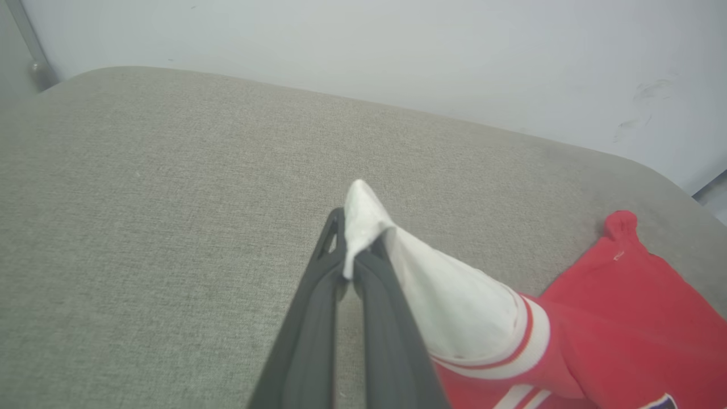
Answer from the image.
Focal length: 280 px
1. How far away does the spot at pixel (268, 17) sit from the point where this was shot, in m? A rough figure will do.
0.54 m
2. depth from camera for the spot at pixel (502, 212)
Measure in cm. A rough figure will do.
30 cm
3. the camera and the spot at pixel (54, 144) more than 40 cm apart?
no
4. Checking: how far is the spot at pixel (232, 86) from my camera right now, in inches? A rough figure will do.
16 in
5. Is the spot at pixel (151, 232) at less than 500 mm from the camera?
yes
